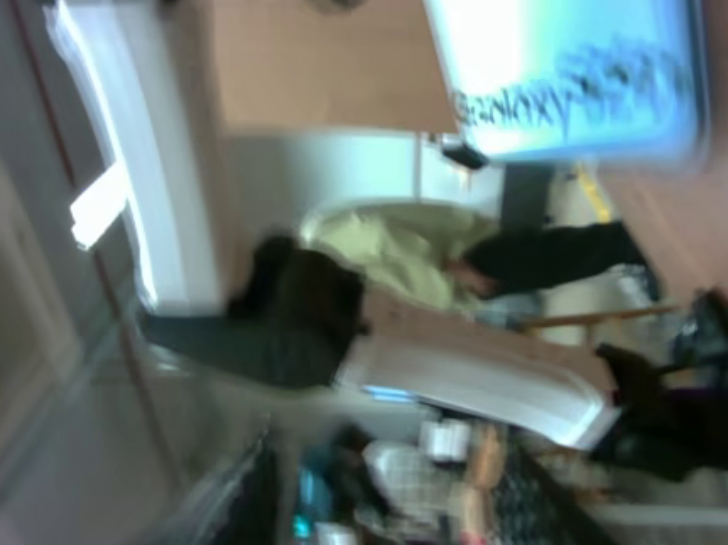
I'd like the distance from the camera to the surface at (x=516, y=247). Answer in metres. 1.63 metres
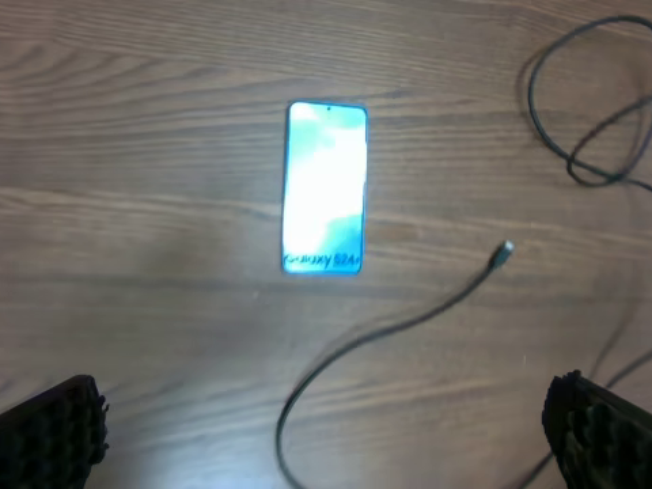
I'd like the distance from the camera to the surface at (x=493, y=181). Answer in metres. 0.45 metres
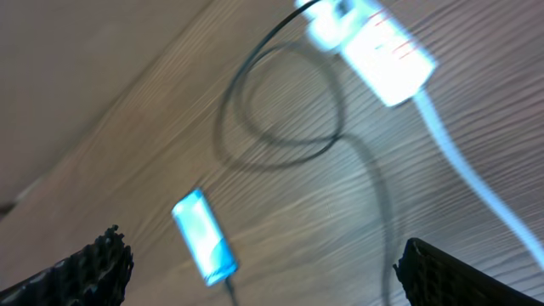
I'd like the distance from the camera to the surface at (x=90, y=134). Answer in metres. 0.64 metres
